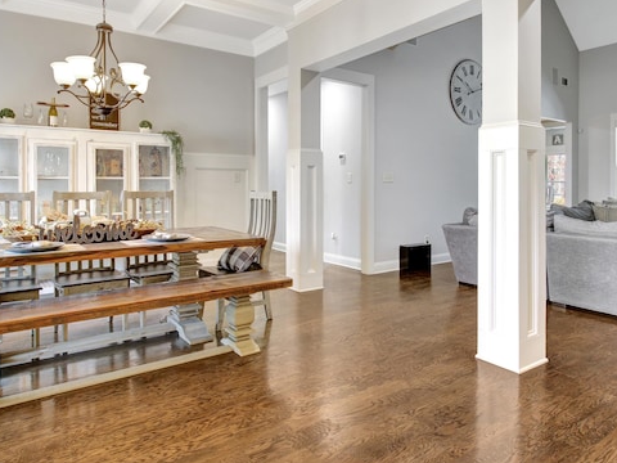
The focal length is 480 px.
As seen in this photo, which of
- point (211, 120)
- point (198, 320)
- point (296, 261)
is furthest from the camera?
point (211, 120)

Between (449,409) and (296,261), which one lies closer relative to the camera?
(449,409)

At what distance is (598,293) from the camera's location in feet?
11.7

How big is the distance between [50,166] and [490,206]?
386cm

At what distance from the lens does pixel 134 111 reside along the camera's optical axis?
518 centimetres

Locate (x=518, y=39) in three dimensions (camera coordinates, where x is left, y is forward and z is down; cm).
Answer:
(-108, 240, -99)

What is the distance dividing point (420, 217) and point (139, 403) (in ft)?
14.3

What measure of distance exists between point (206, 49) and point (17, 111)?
207cm

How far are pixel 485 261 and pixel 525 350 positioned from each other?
51 centimetres

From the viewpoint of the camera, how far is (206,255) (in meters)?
5.81

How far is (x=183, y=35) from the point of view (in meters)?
5.28

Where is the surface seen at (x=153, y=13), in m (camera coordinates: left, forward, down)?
(1.46, 4.57, -2.06)

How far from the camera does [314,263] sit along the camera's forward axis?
4611 millimetres

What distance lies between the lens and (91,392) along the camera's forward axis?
94.1 inches

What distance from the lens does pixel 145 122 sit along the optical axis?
5.05 metres

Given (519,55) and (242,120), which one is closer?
(519,55)

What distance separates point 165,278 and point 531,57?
2.74 m

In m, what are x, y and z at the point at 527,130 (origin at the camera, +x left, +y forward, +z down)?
(-1.15, 2.45, -0.53)

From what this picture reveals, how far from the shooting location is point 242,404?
2231mm

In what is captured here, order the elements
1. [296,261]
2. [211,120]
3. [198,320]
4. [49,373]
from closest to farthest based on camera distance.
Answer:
[49,373], [198,320], [296,261], [211,120]

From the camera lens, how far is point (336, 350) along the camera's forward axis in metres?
2.91

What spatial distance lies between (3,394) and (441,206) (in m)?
5.03
